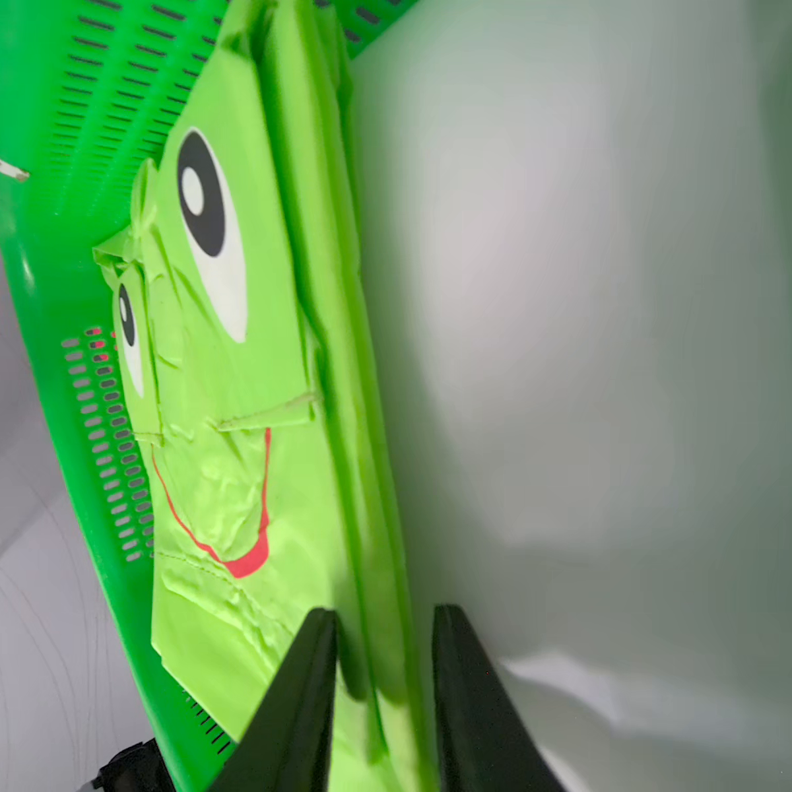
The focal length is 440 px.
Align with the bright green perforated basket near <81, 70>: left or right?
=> left
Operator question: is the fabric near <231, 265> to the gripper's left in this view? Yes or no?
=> yes
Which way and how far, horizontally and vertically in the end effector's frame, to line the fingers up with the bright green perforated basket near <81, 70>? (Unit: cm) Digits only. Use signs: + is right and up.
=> (-8.6, 10.7)
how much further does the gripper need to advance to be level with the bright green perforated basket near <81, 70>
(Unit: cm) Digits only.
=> 8.8
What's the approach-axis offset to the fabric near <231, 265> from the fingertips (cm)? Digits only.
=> 5.0
